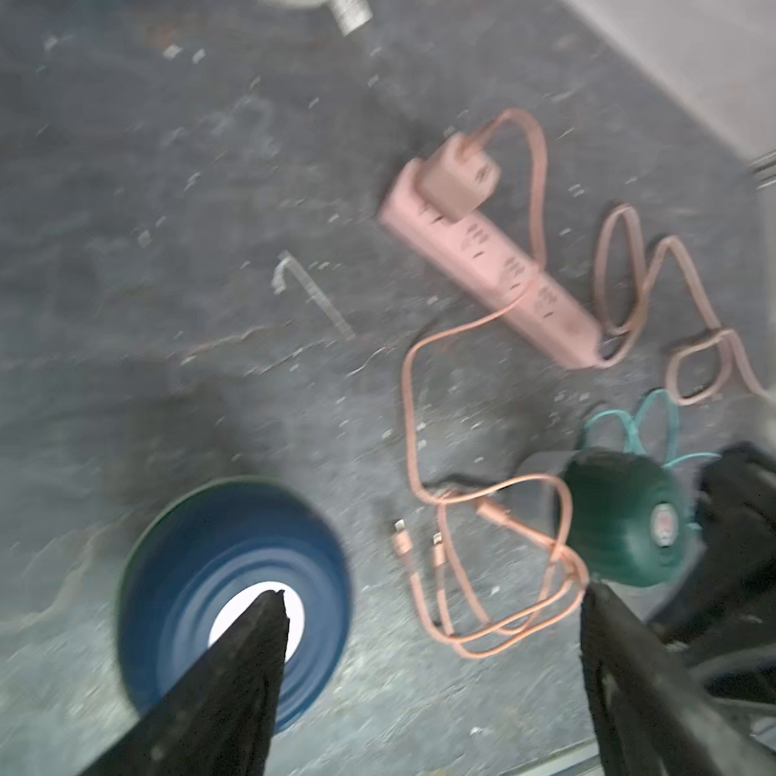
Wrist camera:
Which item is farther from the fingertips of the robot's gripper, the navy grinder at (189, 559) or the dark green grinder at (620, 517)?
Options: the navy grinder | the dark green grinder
the dark green grinder

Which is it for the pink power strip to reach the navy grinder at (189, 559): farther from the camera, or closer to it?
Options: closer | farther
closer

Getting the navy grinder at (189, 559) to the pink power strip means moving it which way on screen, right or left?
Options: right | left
right

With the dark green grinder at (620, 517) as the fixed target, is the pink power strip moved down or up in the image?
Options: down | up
down

